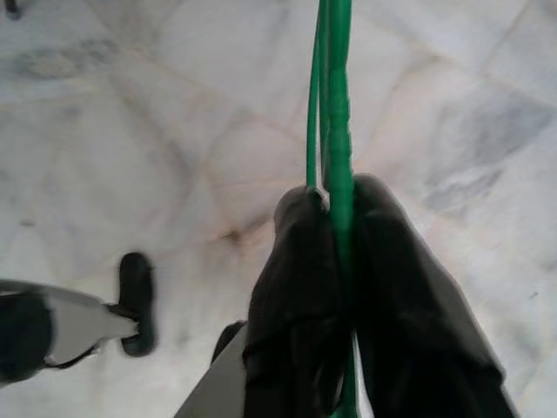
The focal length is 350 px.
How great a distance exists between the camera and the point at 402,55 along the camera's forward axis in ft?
2.111

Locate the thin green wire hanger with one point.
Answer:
[333, 97]

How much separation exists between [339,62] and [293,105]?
2.004 ft

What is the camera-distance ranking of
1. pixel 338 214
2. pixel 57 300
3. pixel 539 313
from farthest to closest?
pixel 539 313
pixel 57 300
pixel 338 214

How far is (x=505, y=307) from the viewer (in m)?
0.587

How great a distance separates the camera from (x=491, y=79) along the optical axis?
619 mm

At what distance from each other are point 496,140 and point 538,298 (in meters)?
0.270

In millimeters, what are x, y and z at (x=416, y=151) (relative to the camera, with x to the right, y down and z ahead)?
(247, -94, 629)

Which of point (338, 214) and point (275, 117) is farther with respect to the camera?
point (275, 117)

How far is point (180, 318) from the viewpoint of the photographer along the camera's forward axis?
2.174 feet

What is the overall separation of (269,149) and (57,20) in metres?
0.608

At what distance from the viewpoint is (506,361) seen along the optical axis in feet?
1.913

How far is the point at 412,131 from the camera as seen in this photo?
2.073ft

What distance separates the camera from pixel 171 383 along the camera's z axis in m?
0.656

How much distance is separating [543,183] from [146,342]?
2.435ft

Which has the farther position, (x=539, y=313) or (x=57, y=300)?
(x=539, y=313)

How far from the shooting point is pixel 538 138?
60.0 cm

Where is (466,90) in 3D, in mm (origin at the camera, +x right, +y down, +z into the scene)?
(333, -201, 624)
